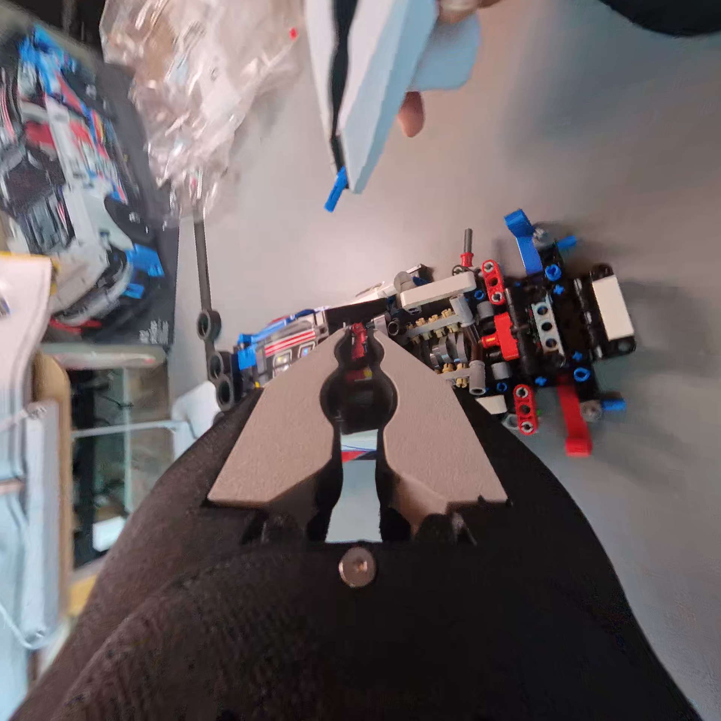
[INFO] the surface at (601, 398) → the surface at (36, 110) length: 62 cm
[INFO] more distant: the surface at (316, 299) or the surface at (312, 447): The surface at (316, 299)
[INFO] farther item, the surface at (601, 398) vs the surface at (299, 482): The surface at (601, 398)
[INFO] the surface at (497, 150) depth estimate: 18 cm
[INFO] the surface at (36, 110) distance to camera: 35 cm
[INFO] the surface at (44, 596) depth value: 26 cm
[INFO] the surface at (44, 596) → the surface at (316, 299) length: 34 cm
